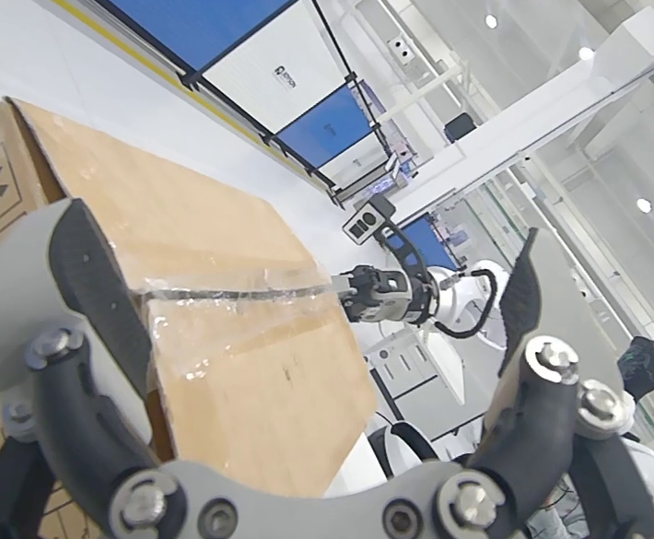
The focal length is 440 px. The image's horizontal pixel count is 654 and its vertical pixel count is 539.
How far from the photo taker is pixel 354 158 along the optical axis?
16.769ft

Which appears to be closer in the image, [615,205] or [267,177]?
[267,177]

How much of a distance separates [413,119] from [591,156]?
2666 mm

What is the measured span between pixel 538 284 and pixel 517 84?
23.534 feet

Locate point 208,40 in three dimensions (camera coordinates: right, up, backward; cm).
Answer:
(-77.3, 149.9, -268.3)

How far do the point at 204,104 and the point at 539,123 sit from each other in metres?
4.163

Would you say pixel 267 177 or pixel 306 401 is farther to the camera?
pixel 267 177

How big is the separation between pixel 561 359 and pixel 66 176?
0.670 ft

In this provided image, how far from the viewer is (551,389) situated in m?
0.081

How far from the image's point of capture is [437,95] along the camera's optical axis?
21.313ft

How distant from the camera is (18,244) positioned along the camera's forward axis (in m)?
0.080

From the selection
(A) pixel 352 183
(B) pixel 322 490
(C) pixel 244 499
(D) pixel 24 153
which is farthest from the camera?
(A) pixel 352 183

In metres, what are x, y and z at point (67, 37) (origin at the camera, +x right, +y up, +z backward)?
(-1.183, 1.048, -1.809)

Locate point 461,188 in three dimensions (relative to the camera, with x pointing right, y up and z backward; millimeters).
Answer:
(1698, 1024, -5545)

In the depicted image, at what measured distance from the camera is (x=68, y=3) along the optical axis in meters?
1.946

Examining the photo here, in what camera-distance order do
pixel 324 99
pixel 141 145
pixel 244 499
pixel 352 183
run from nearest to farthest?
pixel 244 499 < pixel 141 145 < pixel 324 99 < pixel 352 183

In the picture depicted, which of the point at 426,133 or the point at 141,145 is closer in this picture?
the point at 141,145

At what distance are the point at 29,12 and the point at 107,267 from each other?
220.9 cm

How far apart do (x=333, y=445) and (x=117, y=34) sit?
106.57 inches

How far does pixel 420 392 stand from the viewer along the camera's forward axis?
2949 mm

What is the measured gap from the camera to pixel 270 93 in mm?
3445

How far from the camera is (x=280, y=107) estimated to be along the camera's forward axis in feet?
12.092

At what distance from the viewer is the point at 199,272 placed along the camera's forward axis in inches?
10.06
